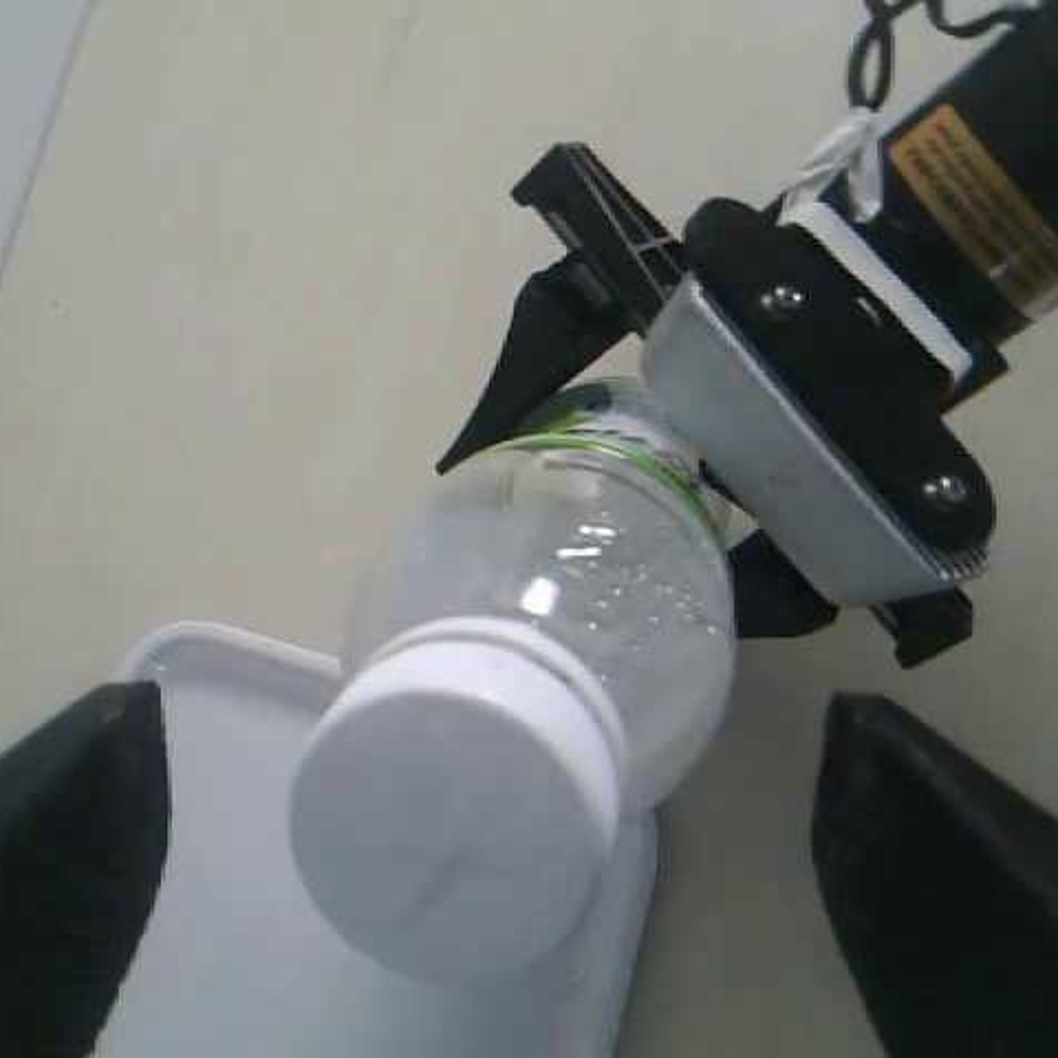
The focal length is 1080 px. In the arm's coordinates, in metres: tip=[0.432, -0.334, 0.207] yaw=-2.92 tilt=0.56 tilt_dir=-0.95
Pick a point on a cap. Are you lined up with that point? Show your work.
Cap: pixel (455, 827)
Where the gripper would land: (517, 764)
Gap right in the image ≈ -0.008 m
Gap up in the image ≈ -0.007 m
Image right, in the arm's axes = (cos(yaw), sin(yaw)) = (cos(-2.92), sin(-2.92)) = (-0.976, -0.220)
Image up, in the arm's axes = (-sin(yaw), cos(yaw)) = (0.220, -0.976)
Move = gap right · image right + gap up · image up = -0.008 · (-0.976, -0.220) + (-0.007) · (0.220, -0.976) = (0.006, 0.009) m
New position = tip + move = (0.432, -0.334) + (0.006, 0.009) = (0.438, -0.325) m
Distance to move = √(0.006² + 0.009²) = 0.011 m
Lined up (within 0.02 m)? 0.011 < 0.02, so yes
